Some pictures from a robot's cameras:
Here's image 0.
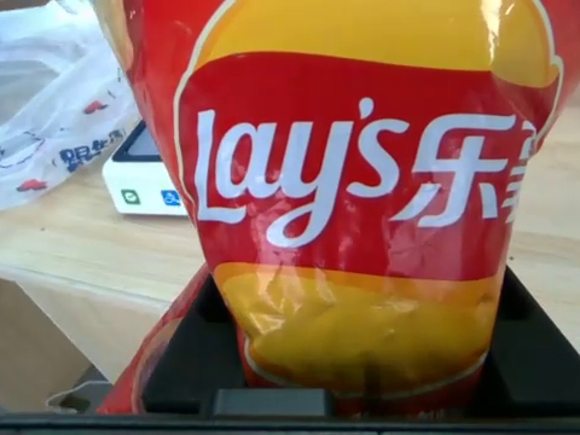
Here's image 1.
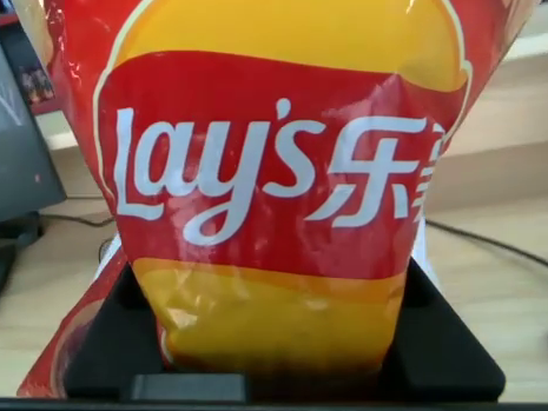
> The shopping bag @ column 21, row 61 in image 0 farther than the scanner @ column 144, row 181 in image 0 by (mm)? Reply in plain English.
Around 214 mm deeper.
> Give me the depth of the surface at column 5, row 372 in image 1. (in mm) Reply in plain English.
Estimated at 388 mm.
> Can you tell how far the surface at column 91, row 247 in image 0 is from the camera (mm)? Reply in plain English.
The surface at column 91, row 247 in image 0 sits about 409 mm away.
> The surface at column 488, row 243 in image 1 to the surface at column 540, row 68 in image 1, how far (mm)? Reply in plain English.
Looks like 257 mm.
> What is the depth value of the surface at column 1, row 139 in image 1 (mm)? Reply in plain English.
The surface at column 1, row 139 in image 1 sits about 440 mm away.
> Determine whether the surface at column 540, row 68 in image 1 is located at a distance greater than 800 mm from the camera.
No
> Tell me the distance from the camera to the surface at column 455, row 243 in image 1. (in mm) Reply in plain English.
It's roughly 459 mm from the lens.
